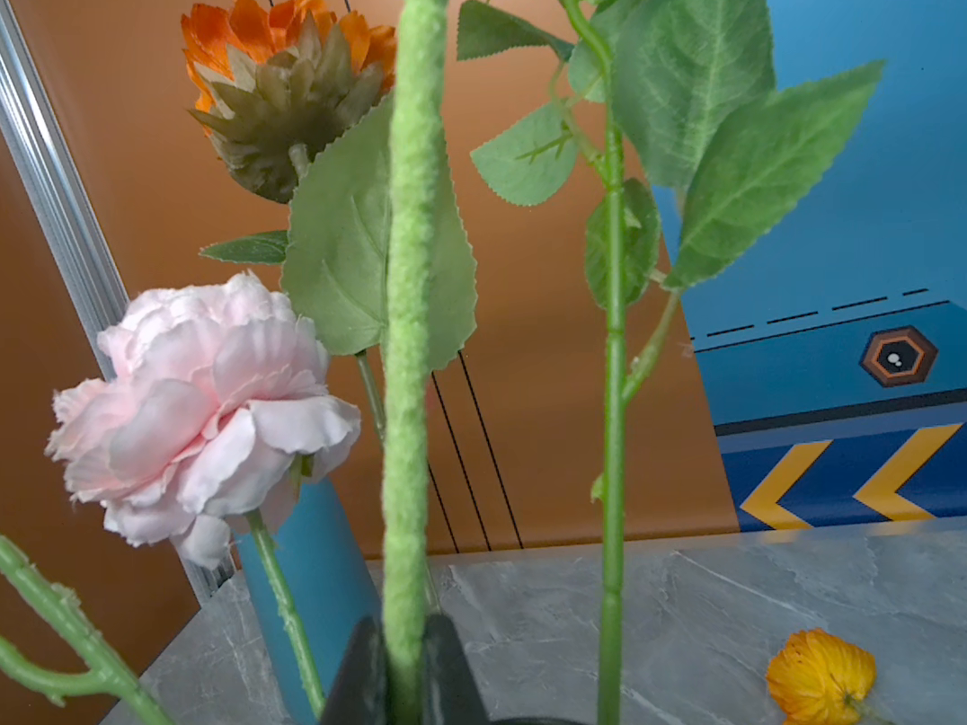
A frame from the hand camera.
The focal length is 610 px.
[request] If the blue vase @ column 323, row 566 were pushed to the flower stem @ column 257, row 525, would it move closer to the viewer or farther from the viewer?
[reply] closer
[request] The flower stem @ column 257, row 525: move left or right to align with the gripper?
[reply] right
[request] Does the claw lie to the left of the blue vase @ column 323, row 566 here? (yes/no)
[reply] no
